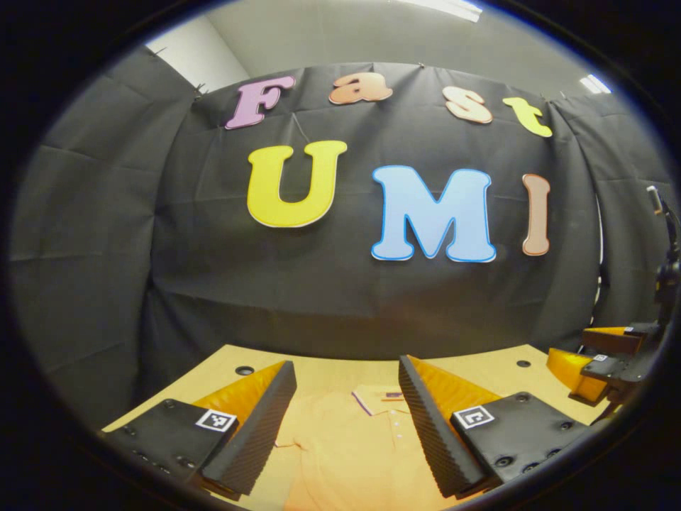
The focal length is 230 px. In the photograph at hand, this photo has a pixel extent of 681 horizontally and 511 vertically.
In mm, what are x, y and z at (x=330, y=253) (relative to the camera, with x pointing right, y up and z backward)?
(-29, 6, -676)

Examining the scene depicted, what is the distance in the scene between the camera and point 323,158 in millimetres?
696

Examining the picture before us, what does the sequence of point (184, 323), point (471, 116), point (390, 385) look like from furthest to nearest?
point (184, 323), point (471, 116), point (390, 385)

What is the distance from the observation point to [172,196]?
75.4 cm

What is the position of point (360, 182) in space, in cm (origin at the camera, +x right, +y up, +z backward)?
(6.0, 26.0, -67.8)

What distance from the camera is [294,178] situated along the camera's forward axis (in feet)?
2.320

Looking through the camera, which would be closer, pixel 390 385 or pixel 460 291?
pixel 390 385

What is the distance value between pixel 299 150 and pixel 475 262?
72.9cm

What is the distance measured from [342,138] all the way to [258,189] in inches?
13.85

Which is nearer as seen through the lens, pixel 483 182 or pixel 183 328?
pixel 483 182

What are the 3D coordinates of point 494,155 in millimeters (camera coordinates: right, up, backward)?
(568, 431, -621)

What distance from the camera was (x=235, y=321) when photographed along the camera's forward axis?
2.289ft

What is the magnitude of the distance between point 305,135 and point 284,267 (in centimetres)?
53.9

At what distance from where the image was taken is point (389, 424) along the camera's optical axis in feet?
1.102

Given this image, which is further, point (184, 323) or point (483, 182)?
point (184, 323)

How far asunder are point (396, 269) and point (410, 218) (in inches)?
7.07

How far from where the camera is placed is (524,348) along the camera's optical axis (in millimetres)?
584

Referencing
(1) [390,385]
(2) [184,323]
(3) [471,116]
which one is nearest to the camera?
(1) [390,385]

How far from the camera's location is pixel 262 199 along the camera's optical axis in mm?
711

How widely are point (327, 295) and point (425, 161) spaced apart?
0.587 metres

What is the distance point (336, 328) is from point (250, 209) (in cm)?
52.6

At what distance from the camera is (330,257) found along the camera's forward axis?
0.676m

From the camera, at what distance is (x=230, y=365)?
55.3cm
